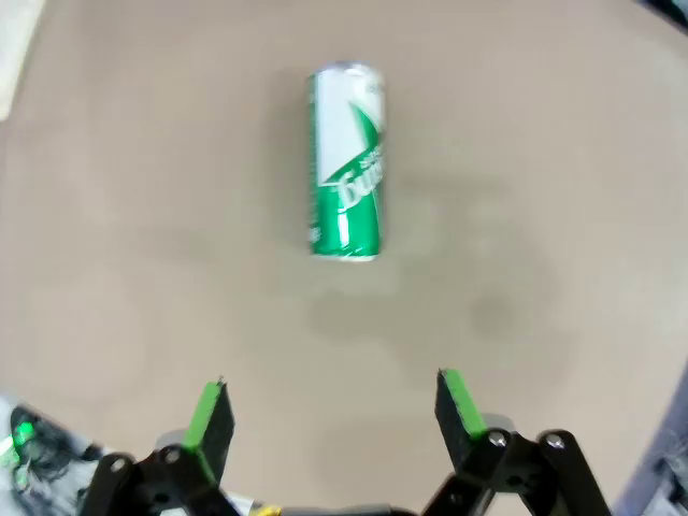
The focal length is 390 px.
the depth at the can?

around 24.1cm

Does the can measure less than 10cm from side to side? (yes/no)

yes

